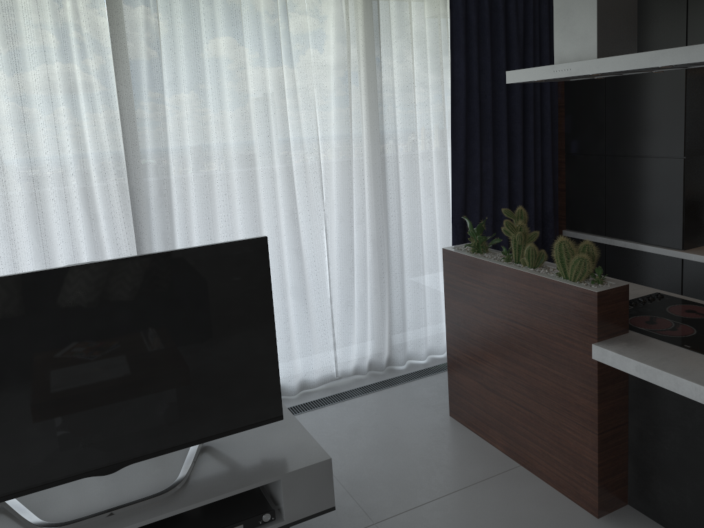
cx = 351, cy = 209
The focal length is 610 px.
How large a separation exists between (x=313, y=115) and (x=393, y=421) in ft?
5.96

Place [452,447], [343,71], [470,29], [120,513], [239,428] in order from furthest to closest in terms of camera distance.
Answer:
[470,29], [343,71], [452,447], [239,428], [120,513]

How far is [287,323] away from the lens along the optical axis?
3676 mm

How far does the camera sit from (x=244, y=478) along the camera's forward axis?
2065 millimetres

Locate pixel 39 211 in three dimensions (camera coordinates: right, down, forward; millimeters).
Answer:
(-1549, 8, 3010)

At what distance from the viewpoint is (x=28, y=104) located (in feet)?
9.68

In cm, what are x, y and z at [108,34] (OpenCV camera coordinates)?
(-125, -90, 311)

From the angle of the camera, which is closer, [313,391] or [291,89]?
[291,89]

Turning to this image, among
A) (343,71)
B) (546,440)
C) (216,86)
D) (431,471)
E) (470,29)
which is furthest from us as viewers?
(470,29)

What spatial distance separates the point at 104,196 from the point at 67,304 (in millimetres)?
1392

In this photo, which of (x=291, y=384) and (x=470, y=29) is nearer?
(x=291, y=384)

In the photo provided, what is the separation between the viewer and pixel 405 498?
8.86 ft

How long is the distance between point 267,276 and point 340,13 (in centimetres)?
199

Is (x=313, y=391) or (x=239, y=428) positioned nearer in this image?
(x=239, y=428)

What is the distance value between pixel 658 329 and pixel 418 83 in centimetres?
215

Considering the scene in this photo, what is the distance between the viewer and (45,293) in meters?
1.87

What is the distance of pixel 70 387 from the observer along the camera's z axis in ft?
6.33

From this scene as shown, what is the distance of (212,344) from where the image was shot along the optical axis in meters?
2.12

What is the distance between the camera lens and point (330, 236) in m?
3.76

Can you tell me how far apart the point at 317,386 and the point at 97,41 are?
2361 millimetres

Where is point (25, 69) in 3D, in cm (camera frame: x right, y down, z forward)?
(-159, -68, 295)

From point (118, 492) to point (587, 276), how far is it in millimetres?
1920

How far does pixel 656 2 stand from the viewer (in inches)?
142
